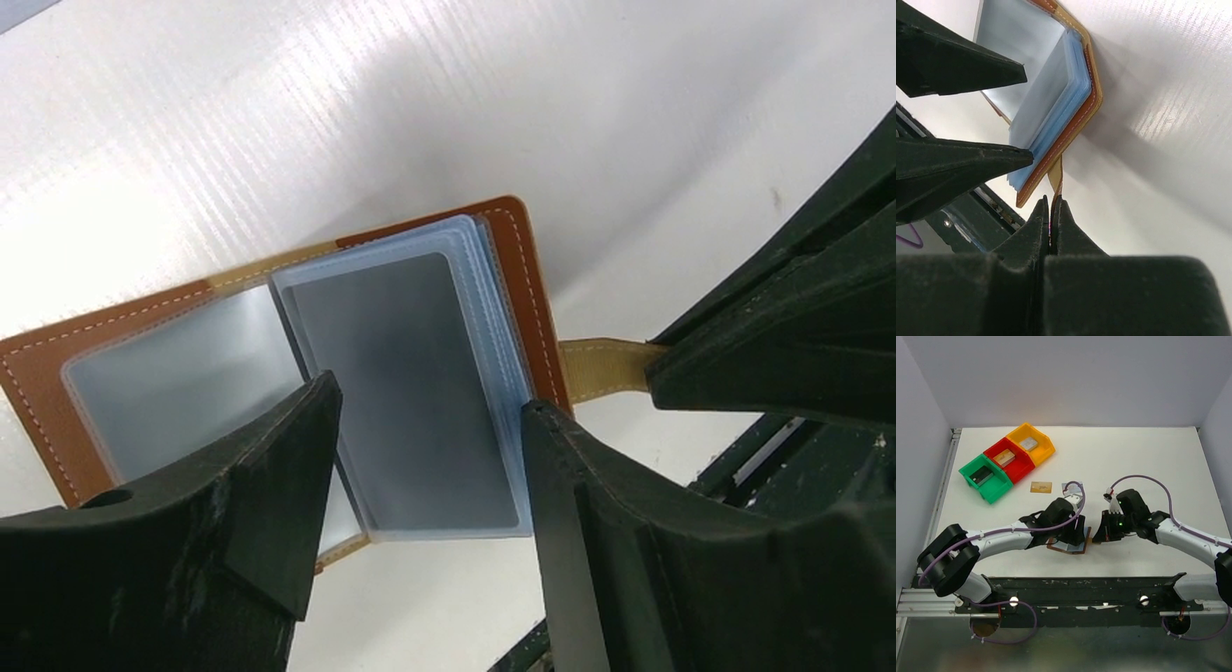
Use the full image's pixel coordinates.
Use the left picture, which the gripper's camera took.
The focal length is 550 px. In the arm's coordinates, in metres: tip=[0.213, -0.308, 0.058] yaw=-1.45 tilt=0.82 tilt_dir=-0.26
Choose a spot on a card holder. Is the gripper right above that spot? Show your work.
Card holder: at (280, 337)
Where the gripper would land: (418, 404)
Offset right in the image ≈ -0.035 m
Offset up in the image ≈ 0.018 m
Image right, in the arm's axes = (cos(yaw), sin(yaw)) = (cos(-1.45), sin(-1.45)) = (0.121, -0.993)
Image up, in the arm's axes = (-sin(yaw), cos(yaw)) = (0.993, 0.121)
Move = offset right × image right + offset up × image up = -0.035 × (0.121, -0.993) + 0.018 × (0.993, 0.121) = (0.014, 0.037) m
New position = tip + move = (0.213, -0.308) + (0.014, 0.037) = (0.227, -0.271) m
Length of the move = √(0.014² + 0.037²) = 0.040 m
Lined up (within 0.02 m)? 0.040 ≥ 0.02, so no
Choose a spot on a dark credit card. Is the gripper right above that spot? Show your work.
Dark credit card: at (400, 378)
Where the gripper would land: (418, 404)
Offset right in the image ≈ -0.004 m
Offset up in the image ≈ 0.008 m
Image right, in the arm's axes = (cos(yaw), sin(yaw)) = (cos(-1.45), sin(-1.45)) = (0.121, -0.993)
Image up, in the arm's axes = (-sin(yaw), cos(yaw)) = (0.993, 0.121)
Move = offset right × image right + offset up × image up = -0.004 × (0.121, -0.993) + 0.008 × (0.993, 0.121) = (0.007, 0.005) m
New position = tip + move = (0.213, -0.308) + (0.007, 0.005) = (0.220, -0.303) m
Length of the move = √(0.007² + 0.005²) = 0.009 m
Lined up (within 0.02 m)? 0.009 < 0.02, so yes
